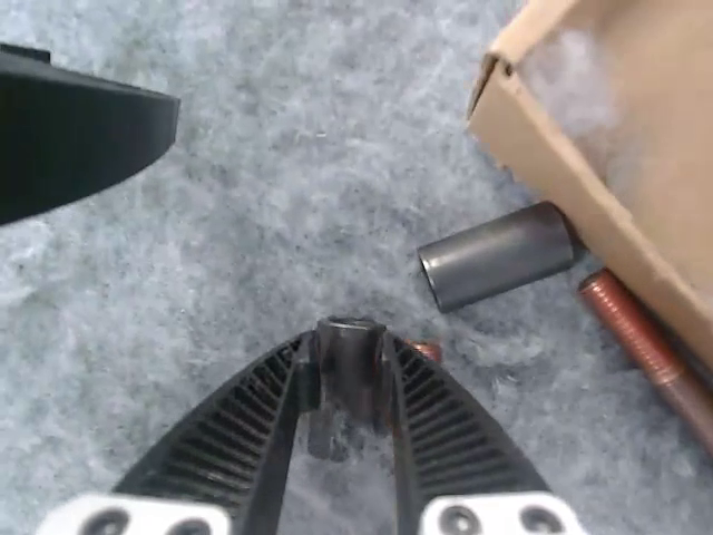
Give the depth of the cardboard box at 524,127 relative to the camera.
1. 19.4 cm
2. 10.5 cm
2
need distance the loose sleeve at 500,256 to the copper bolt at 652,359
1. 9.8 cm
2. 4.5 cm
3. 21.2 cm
2
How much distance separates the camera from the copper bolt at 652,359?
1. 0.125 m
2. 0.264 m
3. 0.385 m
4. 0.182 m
1
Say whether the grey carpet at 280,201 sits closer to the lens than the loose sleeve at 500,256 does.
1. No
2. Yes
1
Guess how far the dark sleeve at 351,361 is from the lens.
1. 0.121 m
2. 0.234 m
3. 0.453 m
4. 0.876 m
1
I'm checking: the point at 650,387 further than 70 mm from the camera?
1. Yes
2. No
1
